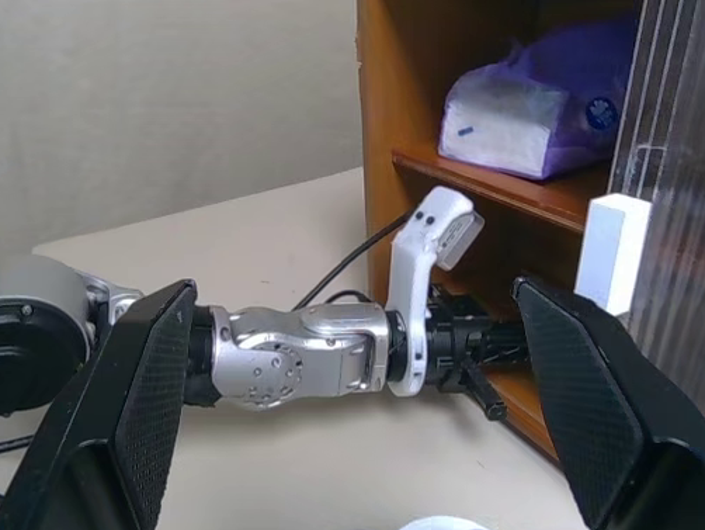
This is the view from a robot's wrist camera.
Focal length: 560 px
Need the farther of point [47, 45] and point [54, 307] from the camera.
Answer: Measured from the camera, the farther of point [47, 45] and point [54, 307] is point [47, 45].
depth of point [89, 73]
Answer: The camera is separated from point [89, 73] by 814 mm.
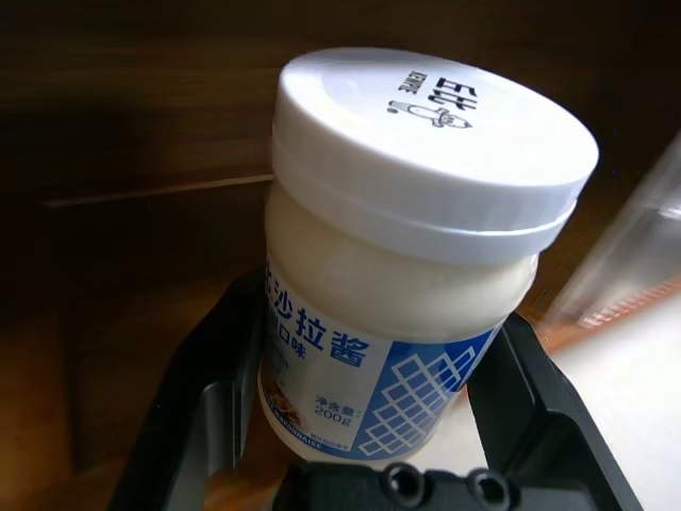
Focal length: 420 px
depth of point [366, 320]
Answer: The camera is separated from point [366, 320] by 63 mm.
